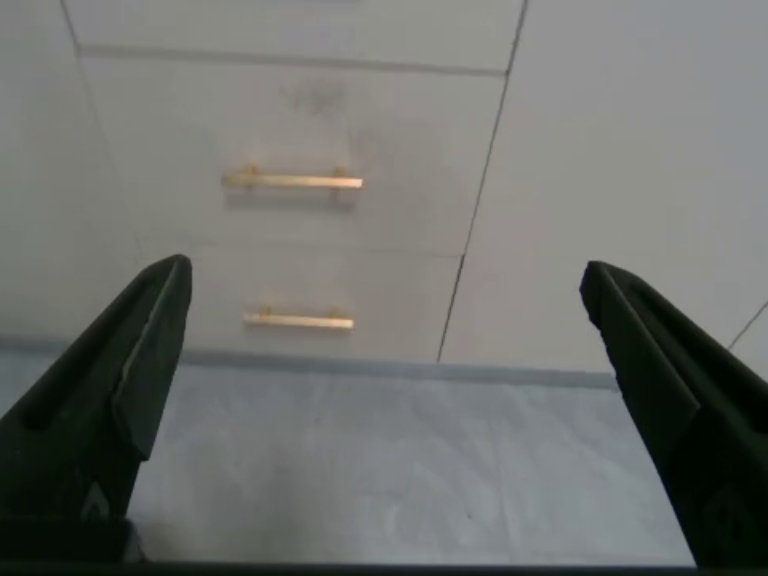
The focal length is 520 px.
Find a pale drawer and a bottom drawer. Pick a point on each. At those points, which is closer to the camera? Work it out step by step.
Pale drawer: at (428, 32), depth ≈ 48.1 cm
Bottom drawer: at (261, 288), depth ≈ 73.7 cm
Compare the depths: 48.1 < 73.7
Closer: pale drawer
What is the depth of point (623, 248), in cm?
67.2
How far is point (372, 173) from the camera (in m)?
0.596
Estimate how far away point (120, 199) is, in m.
0.621
